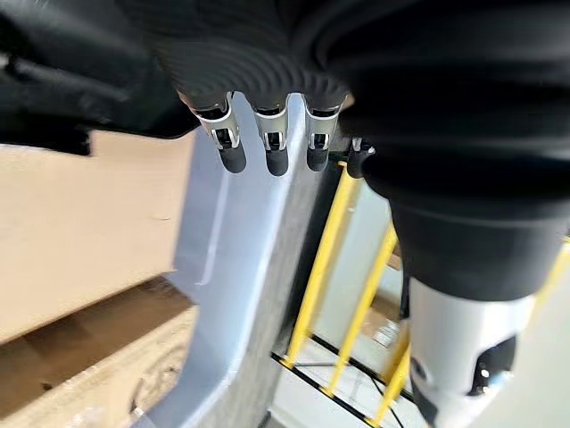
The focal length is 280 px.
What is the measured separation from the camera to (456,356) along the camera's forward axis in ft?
0.218

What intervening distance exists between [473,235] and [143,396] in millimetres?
406

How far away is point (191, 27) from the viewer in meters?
0.068

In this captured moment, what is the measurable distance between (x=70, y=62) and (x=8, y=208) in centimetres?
11.2

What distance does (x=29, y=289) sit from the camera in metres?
0.218

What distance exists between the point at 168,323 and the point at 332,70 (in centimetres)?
34.1

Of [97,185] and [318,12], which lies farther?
[97,185]

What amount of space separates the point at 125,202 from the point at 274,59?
9.64 inches

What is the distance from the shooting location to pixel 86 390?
0.813 ft

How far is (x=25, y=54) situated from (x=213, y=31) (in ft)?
0.686

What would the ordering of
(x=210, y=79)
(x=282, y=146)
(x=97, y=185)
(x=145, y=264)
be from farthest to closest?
(x=145, y=264)
(x=97, y=185)
(x=282, y=146)
(x=210, y=79)

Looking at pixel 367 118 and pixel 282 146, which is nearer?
pixel 367 118

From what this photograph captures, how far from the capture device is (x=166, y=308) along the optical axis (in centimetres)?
34.2

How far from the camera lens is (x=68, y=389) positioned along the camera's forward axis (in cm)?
23.0

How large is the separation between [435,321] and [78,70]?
0.277m

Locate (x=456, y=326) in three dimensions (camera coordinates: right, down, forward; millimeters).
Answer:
(41, 27, 64)

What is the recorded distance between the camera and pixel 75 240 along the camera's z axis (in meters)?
0.239

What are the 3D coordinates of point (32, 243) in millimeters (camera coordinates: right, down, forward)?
(-186, 22, 209)

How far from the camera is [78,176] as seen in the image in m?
0.222

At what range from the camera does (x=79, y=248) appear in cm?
24.5

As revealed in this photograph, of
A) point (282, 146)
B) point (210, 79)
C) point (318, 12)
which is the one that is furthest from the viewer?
point (282, 146)

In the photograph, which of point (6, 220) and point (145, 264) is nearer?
point (6, 220)

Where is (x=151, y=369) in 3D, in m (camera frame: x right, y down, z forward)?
(-0.158, 0.184, 0.325)
